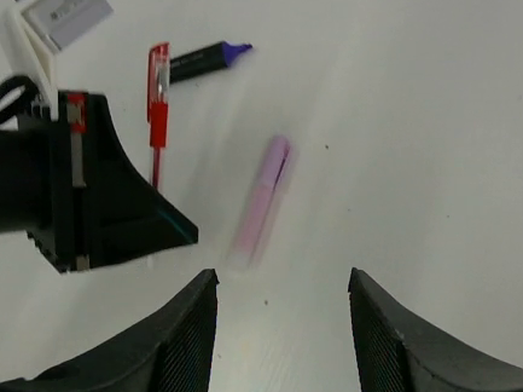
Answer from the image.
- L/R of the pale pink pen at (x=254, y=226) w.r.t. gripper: Left
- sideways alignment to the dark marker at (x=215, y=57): 6.3 cm to the left
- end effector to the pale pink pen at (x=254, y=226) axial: 16.1 cm
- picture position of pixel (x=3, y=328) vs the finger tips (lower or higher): Lower
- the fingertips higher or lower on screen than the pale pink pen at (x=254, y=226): Lower
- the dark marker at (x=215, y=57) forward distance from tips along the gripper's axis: 31.6 cm
